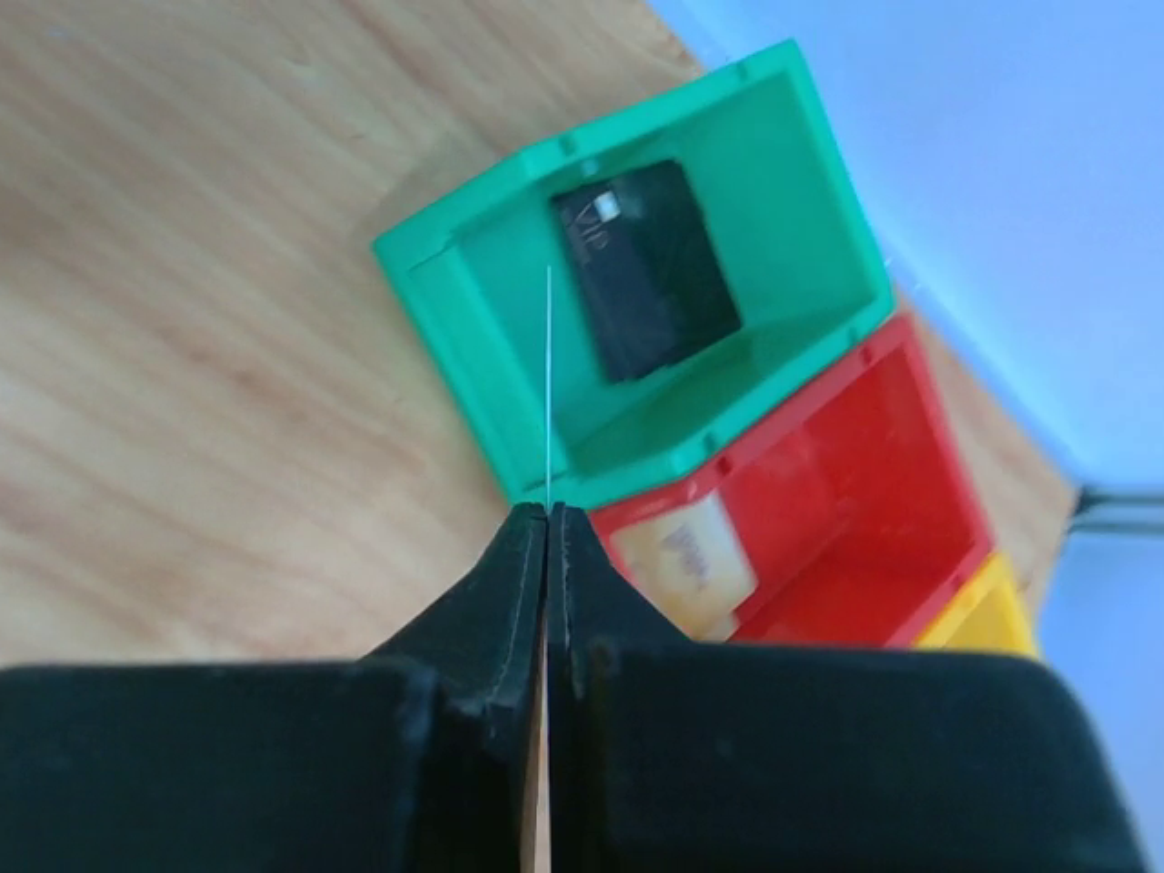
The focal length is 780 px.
Q: If a horizontal line swept down the image from its top edge, which would it touch first, the black credit card near (642, 268) or the pale card near (695, 551)?
A: The black credit card
Q: Ignoring the half of the frame that the part of the green bin near (799, 202) is in, which half remains to look at, left or right?
A: Left
